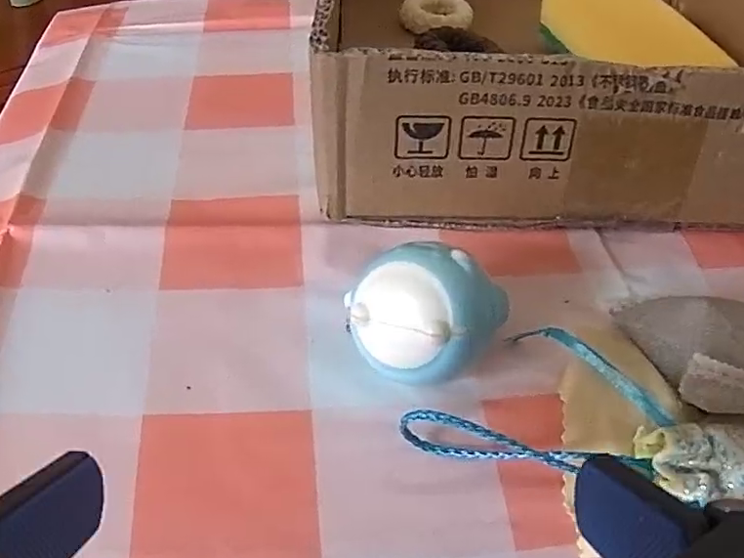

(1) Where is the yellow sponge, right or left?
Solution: right
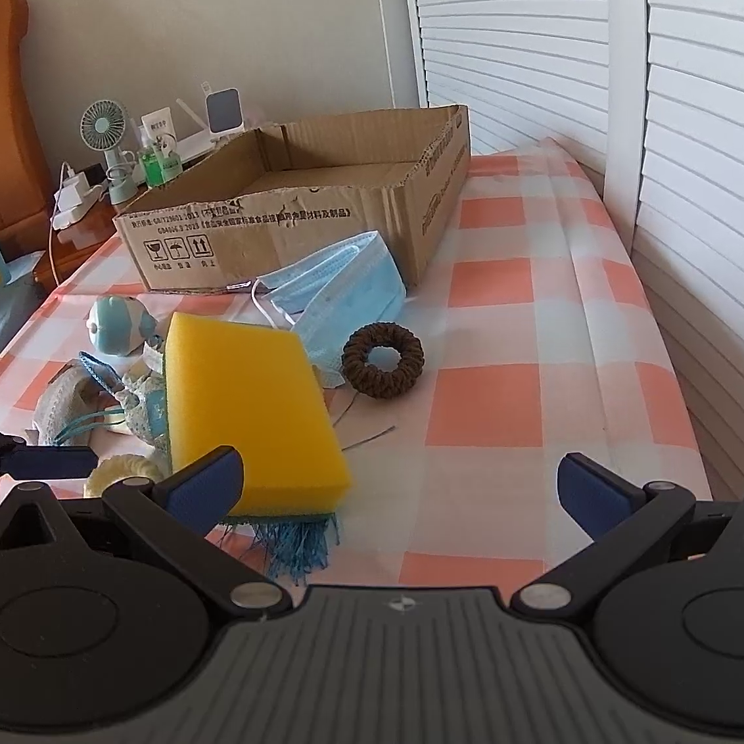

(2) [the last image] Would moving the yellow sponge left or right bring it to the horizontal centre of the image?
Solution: right
